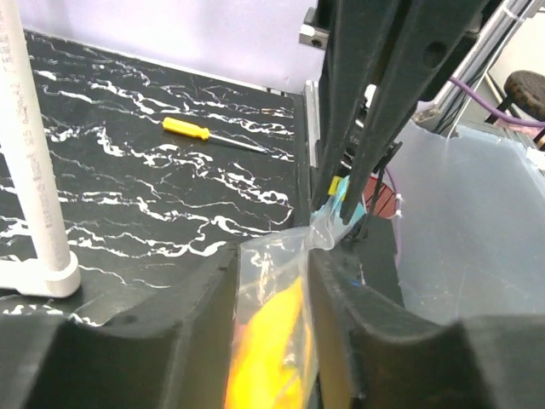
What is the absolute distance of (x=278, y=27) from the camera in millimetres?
680

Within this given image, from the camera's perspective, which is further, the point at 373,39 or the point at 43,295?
the point at 43,295

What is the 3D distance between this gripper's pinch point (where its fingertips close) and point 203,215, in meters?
0.34

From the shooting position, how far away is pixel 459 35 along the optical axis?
125mm

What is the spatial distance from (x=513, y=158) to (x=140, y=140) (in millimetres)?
782

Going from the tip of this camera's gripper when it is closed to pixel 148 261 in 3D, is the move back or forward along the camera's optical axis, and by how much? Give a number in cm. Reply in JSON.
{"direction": "forward", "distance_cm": 26.9}

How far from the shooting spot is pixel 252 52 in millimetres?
716

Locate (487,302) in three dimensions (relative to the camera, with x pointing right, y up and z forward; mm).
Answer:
(306, -140, 514)

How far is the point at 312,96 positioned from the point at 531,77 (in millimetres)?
1319

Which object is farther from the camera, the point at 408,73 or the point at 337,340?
the point at 408,73

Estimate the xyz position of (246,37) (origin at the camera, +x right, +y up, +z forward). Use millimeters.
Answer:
(-49, 314, 693)

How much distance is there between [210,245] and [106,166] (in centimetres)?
18.0

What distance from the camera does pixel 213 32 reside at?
68.9 cm

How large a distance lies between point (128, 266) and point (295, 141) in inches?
13.91

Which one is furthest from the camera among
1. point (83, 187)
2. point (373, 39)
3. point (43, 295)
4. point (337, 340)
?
point (83, 187)

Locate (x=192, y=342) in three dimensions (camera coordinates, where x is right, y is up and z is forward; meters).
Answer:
(-0.015, -0.026, 0.070)

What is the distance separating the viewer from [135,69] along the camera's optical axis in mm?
648

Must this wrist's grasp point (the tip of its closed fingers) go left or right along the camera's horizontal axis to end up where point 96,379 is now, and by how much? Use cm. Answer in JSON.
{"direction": "left", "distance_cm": 1.9}

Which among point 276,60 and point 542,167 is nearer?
point 276,60

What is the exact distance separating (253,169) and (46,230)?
0.32 m

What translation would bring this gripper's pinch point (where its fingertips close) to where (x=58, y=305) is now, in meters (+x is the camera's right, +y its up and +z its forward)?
(-0.211, -0.080, 0.212)

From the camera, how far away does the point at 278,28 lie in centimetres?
68.2

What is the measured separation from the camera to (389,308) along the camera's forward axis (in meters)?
0.08

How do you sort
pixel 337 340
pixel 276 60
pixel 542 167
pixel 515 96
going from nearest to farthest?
pixel 337 340
pixel 276 60
pixel 542 167
pixel 515 96

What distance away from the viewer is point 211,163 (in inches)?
21.55

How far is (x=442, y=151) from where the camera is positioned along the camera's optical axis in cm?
74.7

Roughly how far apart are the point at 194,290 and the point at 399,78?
106 mm
